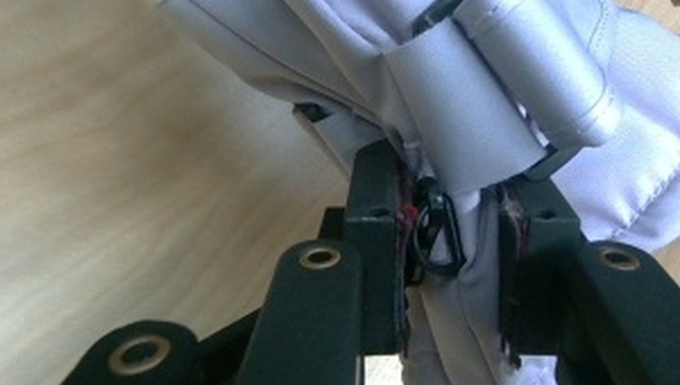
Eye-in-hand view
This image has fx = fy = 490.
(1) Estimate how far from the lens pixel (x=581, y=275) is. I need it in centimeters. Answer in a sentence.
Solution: Pixel (x=581, y=275) is at a depth of 6.9 cm.
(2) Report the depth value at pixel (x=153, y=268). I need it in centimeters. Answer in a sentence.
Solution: In camera coordinates, pixel (x=153, y=268) has a depth of 18.2 cm.
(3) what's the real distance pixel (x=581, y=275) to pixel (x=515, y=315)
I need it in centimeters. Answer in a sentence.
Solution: The actual distance between pixel (x=581, y=275) and pixel (x=515, y=315) is close to 1.6 cm.
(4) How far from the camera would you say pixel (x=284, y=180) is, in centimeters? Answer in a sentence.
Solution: Pixel (x=284, y=180) appears at a camera distance of 20.7 cm.
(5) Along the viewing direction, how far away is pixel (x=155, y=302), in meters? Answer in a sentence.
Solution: Pixel (x=155, y=302) appears at a camera distance of 0.177 m.
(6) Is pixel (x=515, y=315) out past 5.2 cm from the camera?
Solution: Yes
